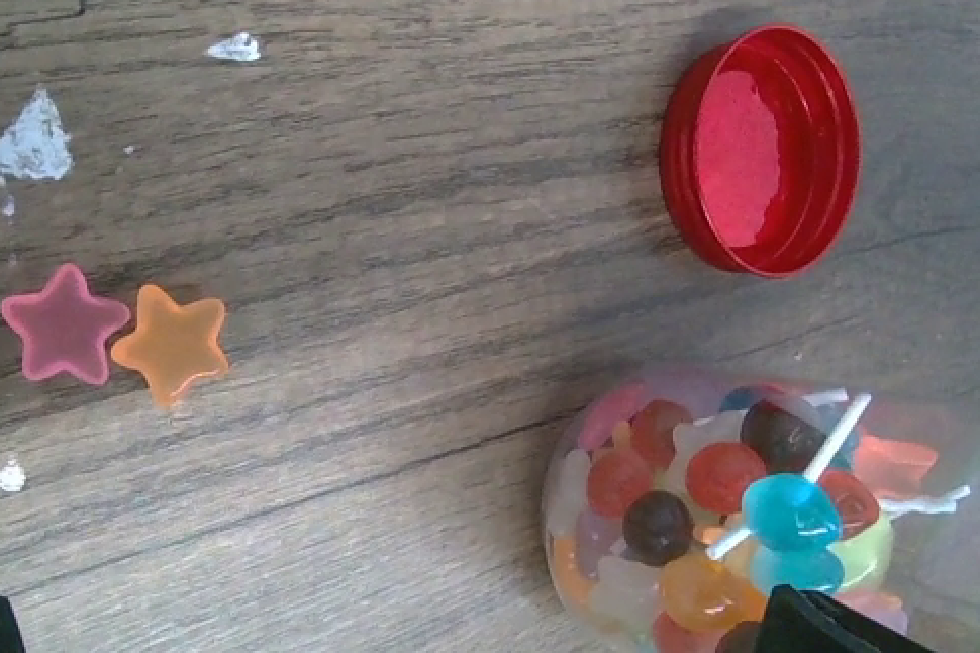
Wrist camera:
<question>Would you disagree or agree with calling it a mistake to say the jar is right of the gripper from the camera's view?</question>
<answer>Disagree.</answer>
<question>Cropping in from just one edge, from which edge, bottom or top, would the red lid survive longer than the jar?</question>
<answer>Bottom.</answer>
